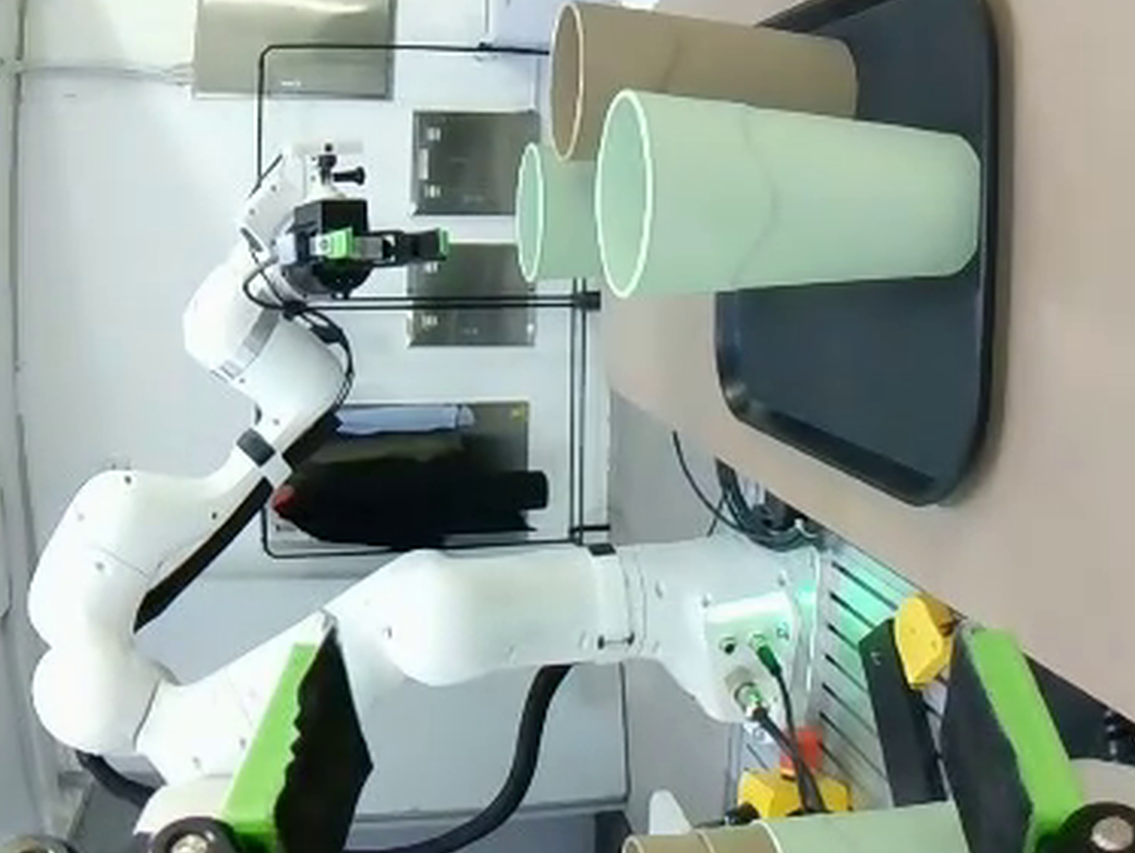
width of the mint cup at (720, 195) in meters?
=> 0.071 metres
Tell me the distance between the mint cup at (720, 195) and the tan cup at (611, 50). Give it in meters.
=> 0.153 metres
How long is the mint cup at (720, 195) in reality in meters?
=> 0.171 metres
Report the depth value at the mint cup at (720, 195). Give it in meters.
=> 0.424 metres
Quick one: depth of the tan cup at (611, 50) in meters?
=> 0.539 metres
